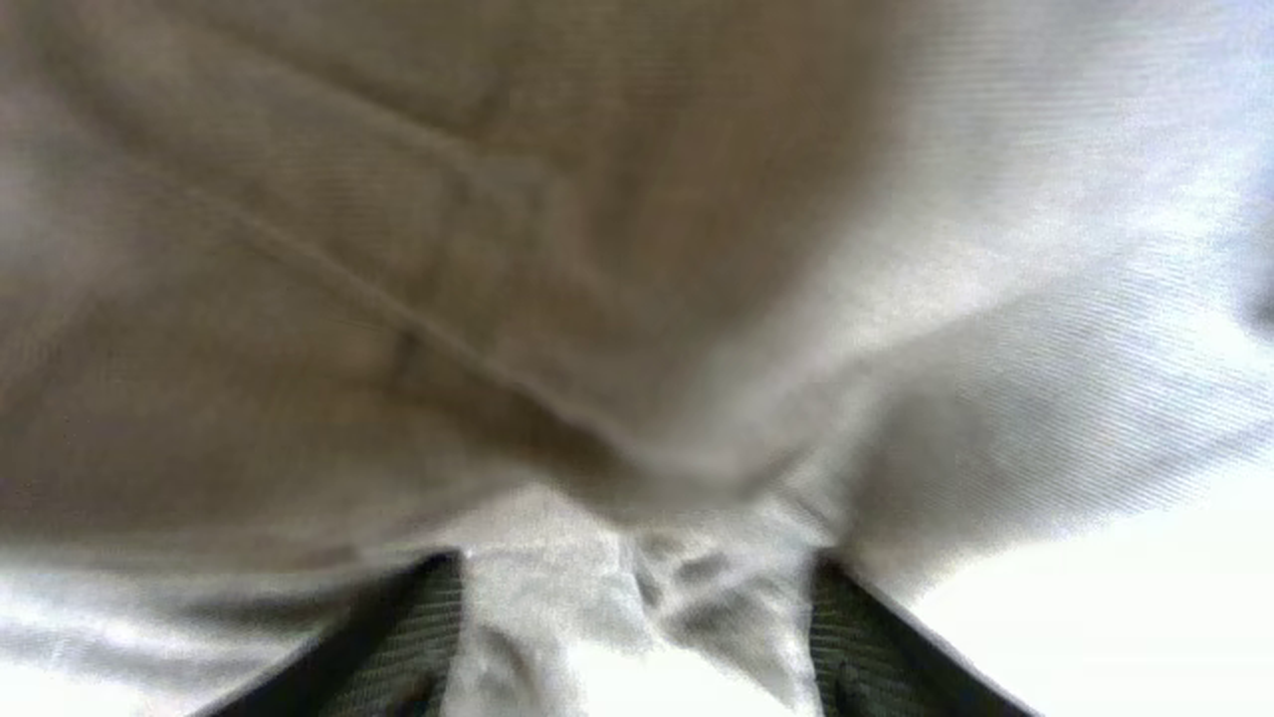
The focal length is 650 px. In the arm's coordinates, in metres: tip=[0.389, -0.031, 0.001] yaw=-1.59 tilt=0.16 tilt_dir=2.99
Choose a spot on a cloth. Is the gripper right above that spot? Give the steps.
Cloth: at (701, 289)
Going straight down, the gripper lands at: (633, 562)
Gap right in the picture ≈ 0.008 m
Gap up in the picture ≈ 0.047 m
Picture right, in the arm's axes = (cos(yaw), sin(yaw)) = (cos(-1.59), sin(-1.59)) = (-0.019, -1.000)
Picture up, in the arm's axes = (-sin(yaw), cos(yaw)) = (1.000, -0.019)
Move = gap right × picture right + gap up × picture up = 0.008 × (-0.019, -1.000) + 0.047 × (1.000, -0.019) = (0.047, -0.009) m
Target = tip + move = (0.389, -0.031) + (0.047, -0.009) = (0.436, -0.040) m
Distance to move = √(0.047² + (-0.009)²) = 0.048 m
Lined up (within 0.02 m)? 0.048 ≥ 0.02, so no
